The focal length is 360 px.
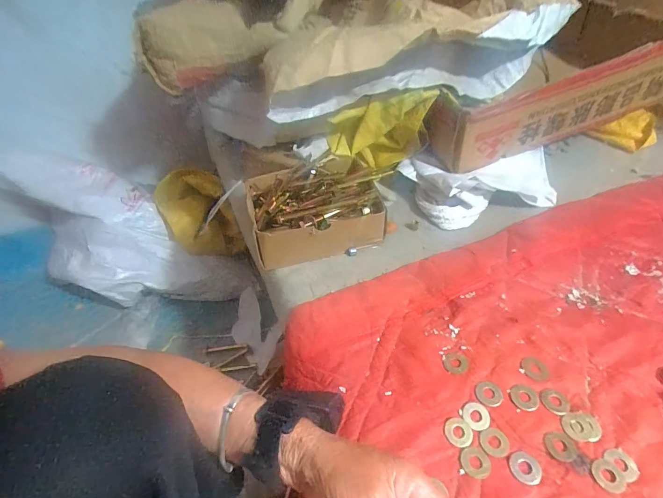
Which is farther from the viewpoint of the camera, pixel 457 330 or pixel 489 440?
pixel 457 330

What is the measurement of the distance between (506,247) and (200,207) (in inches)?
29.68

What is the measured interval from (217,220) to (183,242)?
0.350ft

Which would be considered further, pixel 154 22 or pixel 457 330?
pixel 154 22

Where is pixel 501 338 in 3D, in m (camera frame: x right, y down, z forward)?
(0.184, 0.097, 0.384)

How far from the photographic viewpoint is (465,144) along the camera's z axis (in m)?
0.530

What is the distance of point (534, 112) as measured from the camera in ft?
1.719

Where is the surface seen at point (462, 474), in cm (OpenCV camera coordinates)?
(11.0, 18.9, 29.9)

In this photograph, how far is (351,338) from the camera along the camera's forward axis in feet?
1.325

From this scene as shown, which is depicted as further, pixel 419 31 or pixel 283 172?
pixel 283 172

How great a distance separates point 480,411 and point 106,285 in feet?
2.951

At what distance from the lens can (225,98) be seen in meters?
0.620

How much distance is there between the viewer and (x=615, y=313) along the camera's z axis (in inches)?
15.62

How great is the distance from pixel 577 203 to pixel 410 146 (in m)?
0.264

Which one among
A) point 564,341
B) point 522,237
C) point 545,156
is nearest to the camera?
point 564,341

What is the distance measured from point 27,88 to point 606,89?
1.326 m

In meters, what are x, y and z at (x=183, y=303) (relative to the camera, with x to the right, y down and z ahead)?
(-0.426, 0.156, 1.021)

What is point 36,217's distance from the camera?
1024mm

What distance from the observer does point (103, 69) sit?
3.028ft

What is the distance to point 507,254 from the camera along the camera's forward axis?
460mm

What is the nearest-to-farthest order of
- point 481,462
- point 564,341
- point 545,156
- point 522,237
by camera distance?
point 481,462 → point 564,341 → point 522,237 → point 545,156

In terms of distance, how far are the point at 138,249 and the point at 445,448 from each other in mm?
853

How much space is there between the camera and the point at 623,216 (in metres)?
0.499
